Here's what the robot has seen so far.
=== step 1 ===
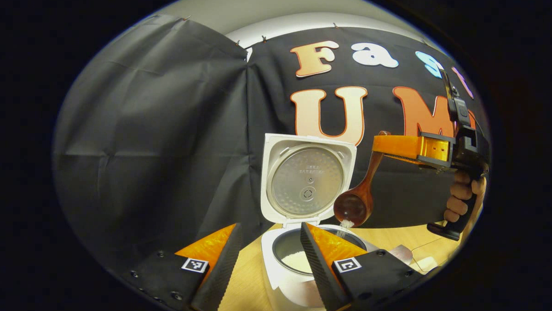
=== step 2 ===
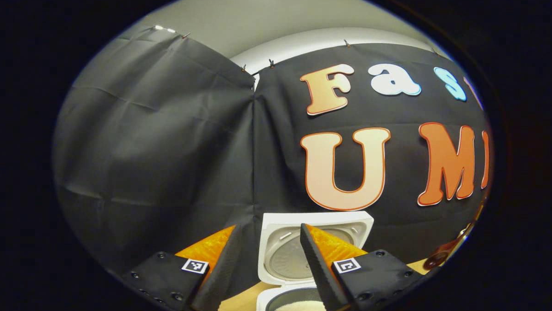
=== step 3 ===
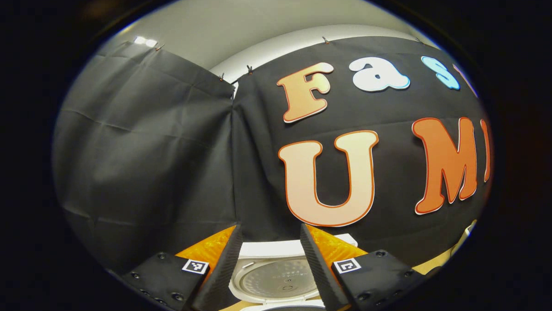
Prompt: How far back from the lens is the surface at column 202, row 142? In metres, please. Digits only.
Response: 0.610

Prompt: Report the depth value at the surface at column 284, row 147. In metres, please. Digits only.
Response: 0.559

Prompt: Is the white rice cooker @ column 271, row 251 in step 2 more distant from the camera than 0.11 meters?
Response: Yes

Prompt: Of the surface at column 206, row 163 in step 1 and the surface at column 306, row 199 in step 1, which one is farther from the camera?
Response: surface at column 206, row 163 in step 1

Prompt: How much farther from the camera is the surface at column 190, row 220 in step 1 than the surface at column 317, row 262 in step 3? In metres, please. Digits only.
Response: 0.424

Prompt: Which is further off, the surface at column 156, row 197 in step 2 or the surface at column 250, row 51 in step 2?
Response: surface at column 250, row 51 in step 2

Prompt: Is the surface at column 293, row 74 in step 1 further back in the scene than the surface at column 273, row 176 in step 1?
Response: Yes

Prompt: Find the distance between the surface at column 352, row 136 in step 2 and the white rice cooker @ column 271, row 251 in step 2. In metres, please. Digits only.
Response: 0.488

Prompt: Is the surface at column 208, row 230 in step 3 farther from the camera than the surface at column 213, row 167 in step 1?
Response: No

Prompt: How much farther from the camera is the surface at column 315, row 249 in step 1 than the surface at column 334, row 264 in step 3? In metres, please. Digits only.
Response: 0.026

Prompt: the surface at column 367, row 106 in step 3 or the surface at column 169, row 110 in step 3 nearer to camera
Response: surface at column 367, row 106 in step 3

